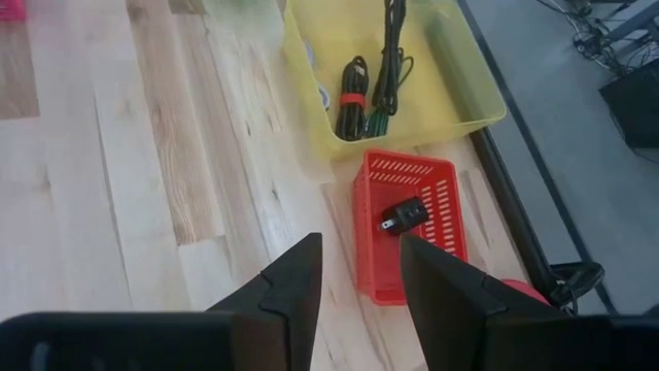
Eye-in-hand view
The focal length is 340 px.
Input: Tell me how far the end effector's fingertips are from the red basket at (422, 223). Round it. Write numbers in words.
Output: Thirty-one centimetres.
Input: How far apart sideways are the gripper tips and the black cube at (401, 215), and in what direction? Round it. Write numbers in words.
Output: Seven centimetres to the right.
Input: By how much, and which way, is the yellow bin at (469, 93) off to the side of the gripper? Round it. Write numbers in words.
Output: Eighteen centimetres to the right.
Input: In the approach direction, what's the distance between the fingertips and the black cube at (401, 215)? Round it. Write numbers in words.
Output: Twenty-three centimetres.
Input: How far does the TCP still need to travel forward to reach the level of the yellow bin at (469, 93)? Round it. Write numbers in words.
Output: Thirty-nine centimetres.
